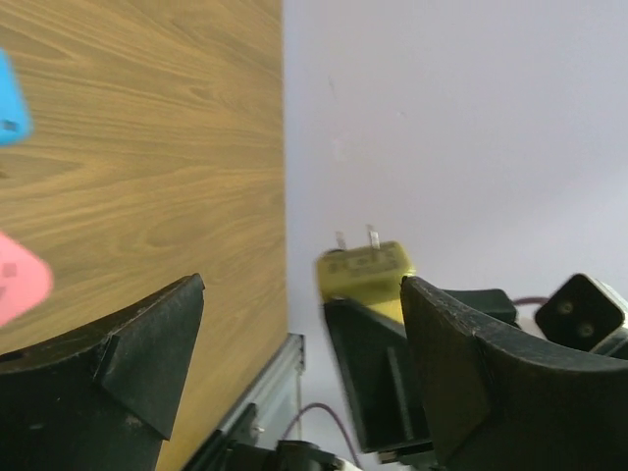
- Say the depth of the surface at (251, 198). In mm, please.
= 556
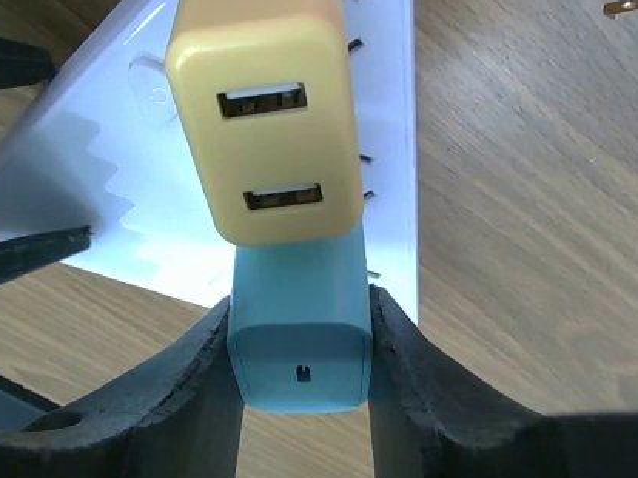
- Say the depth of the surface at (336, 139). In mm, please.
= 95
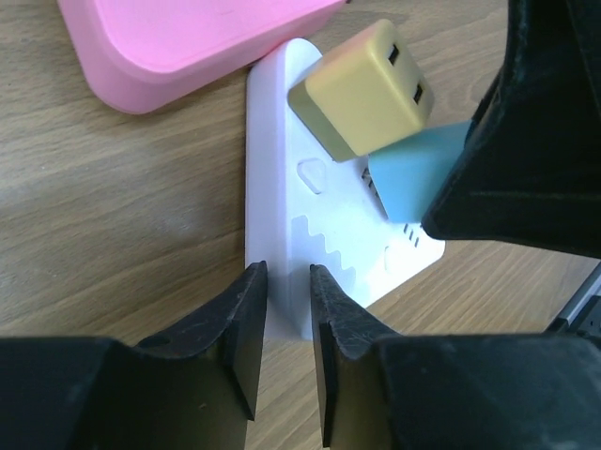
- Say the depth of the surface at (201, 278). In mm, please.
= 172
